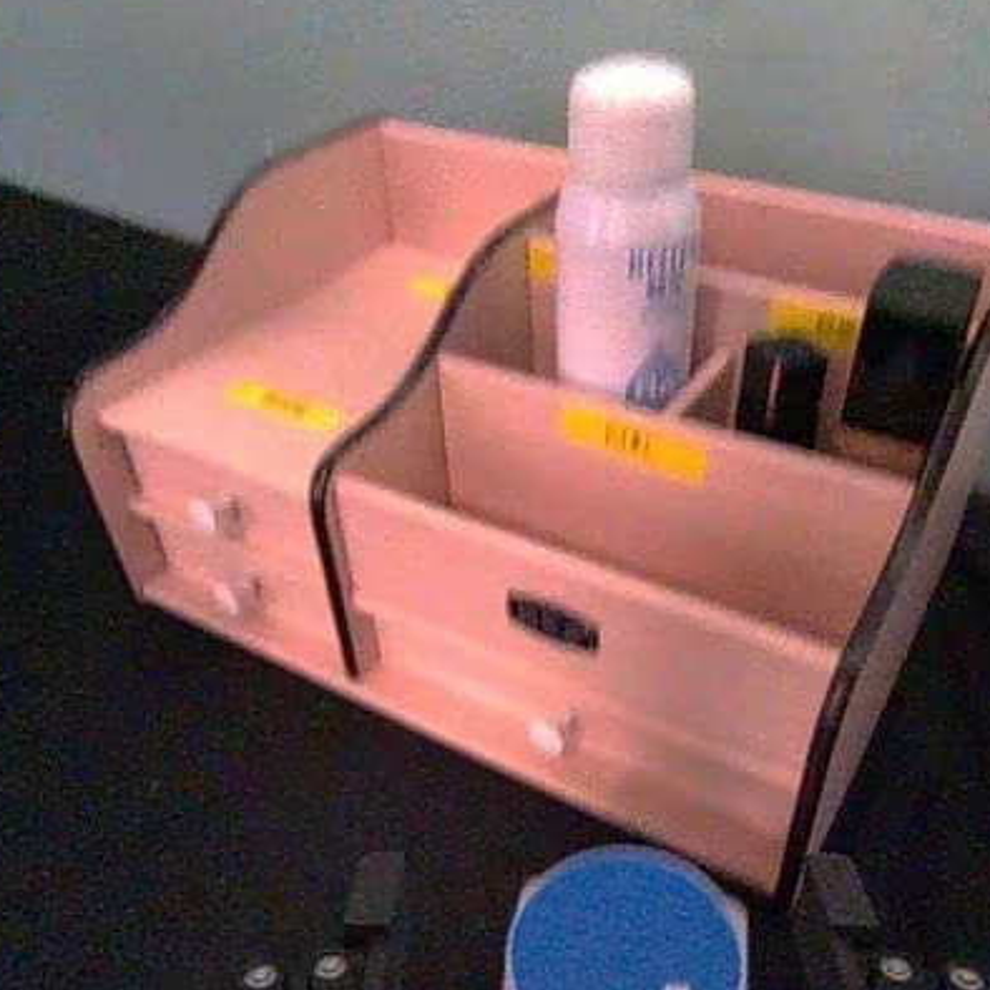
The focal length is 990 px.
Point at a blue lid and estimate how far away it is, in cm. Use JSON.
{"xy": [624, 941], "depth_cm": 21.4}
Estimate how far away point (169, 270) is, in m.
0.645
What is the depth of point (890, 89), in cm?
38.2
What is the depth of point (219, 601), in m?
0.366
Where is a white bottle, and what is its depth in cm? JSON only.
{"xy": [629, 207], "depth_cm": 27.9}
